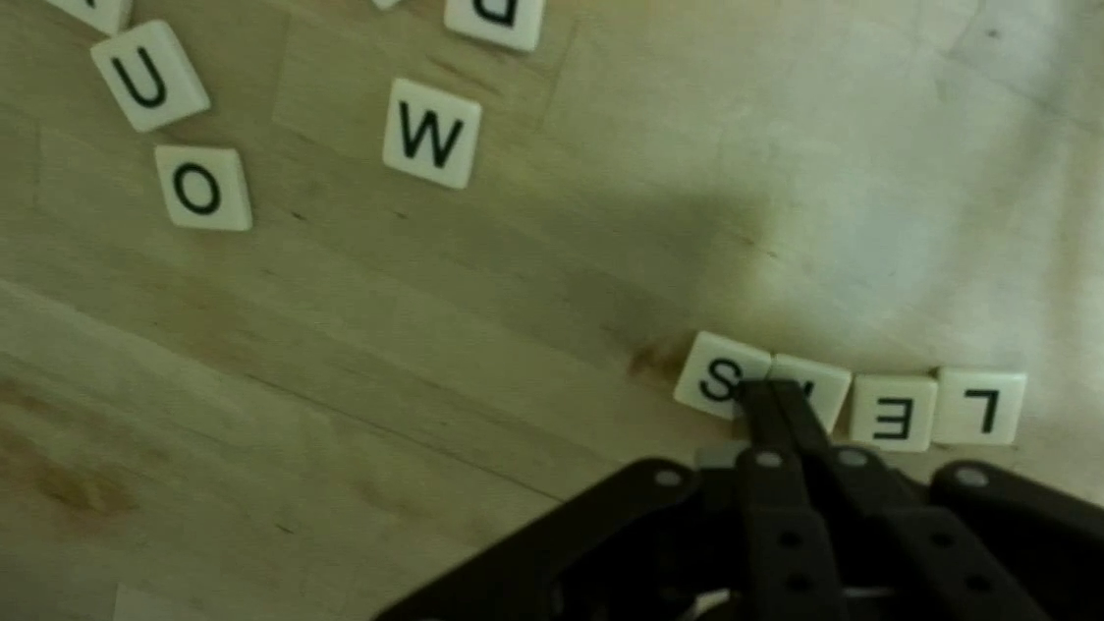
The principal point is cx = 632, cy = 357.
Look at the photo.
Compute the position of the tile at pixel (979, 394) relative to the camera in cm. Axis convention: x forward, y right, z up.
Answer: 16.6, 8.0, -0.9
